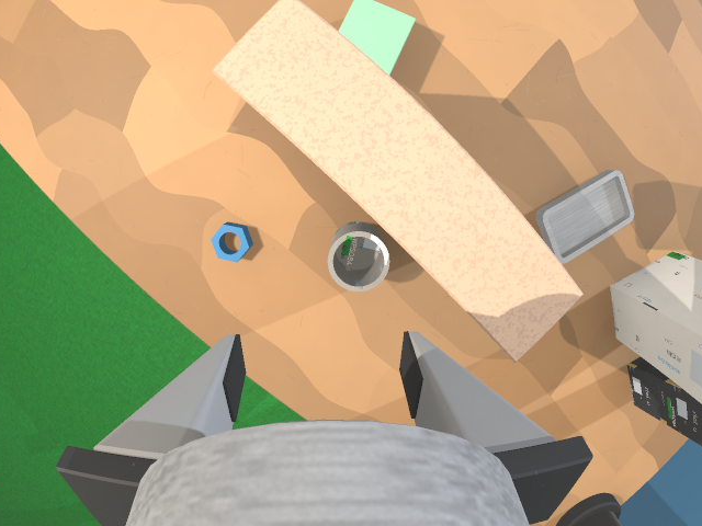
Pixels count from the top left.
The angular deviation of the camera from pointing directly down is 13 degrees.
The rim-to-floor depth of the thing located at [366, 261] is 1.7 in.
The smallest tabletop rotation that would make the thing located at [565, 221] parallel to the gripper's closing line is 28 degrees.
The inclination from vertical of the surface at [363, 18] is 90 degrees.
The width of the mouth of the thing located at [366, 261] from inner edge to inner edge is 1.2 in.
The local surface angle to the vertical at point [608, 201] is 90 degrees.
